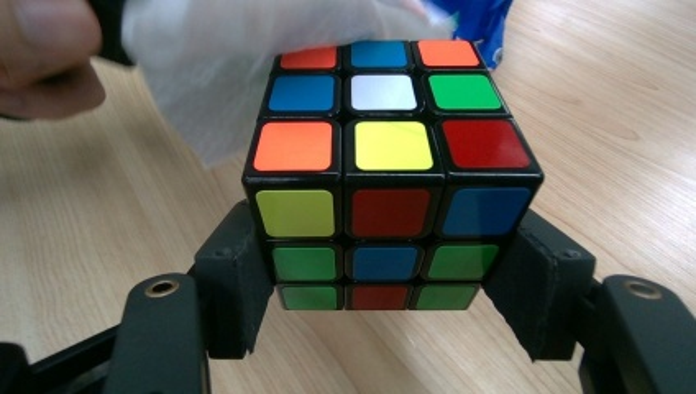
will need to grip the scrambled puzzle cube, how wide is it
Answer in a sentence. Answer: A grasp on the scrambled puzzle cube requires a jaw opening of about 0.055 metres.
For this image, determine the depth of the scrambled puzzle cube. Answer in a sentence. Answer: In camera coordinates, the scrambled puzzle cube has a depth of 0.066 metres.
